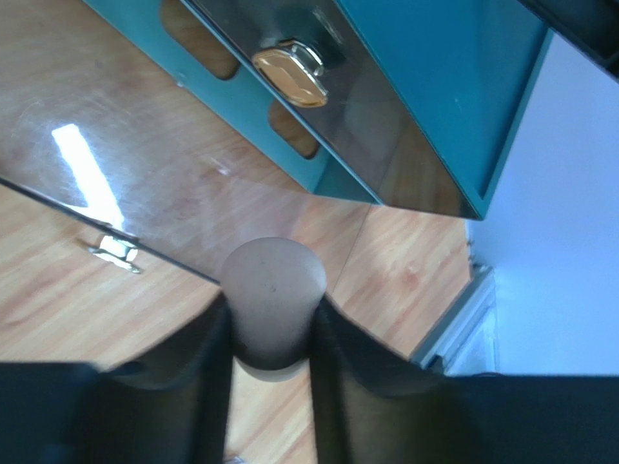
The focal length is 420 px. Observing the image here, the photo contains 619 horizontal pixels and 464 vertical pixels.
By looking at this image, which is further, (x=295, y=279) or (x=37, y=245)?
(x=37, y=245)

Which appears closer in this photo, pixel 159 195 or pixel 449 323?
pixel 159 195

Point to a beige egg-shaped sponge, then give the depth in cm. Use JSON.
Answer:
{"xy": [273, 295], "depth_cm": 11.8}

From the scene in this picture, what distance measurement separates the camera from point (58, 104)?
0.759ft

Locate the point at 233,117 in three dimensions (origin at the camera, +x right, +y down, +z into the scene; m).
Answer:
(-0.059, -0.087, 0.315)

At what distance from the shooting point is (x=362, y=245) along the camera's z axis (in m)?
0.473

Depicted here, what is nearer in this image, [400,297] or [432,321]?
[400,297]

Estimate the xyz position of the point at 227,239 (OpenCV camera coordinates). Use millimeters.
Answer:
(-67, 6, 336)

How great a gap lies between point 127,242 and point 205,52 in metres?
0.143

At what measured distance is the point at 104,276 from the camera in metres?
0.267

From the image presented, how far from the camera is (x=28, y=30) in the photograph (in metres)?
0.215

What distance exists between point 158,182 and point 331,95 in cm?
13.8

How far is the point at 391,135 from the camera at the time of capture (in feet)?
0.777

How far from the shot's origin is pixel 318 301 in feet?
0.399

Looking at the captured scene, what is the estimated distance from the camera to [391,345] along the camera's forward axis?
0.556m

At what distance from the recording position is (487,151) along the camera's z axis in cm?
27.9

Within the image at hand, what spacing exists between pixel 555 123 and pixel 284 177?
15.98 inches

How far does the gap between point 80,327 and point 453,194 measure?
255mm
